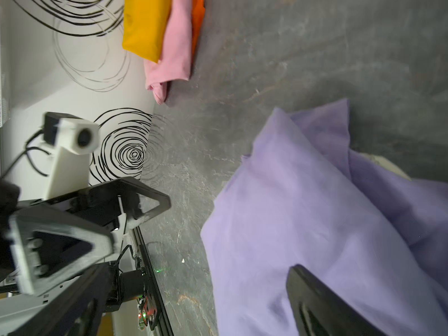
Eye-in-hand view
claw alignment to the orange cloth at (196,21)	Left by 0.01 metres, up by 0.16 metres.
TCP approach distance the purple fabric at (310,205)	0.04 metres.
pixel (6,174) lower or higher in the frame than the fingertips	Higher.
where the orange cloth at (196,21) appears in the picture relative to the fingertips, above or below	Above.
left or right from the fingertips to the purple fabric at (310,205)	Right.
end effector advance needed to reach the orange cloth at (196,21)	0.39 metres.
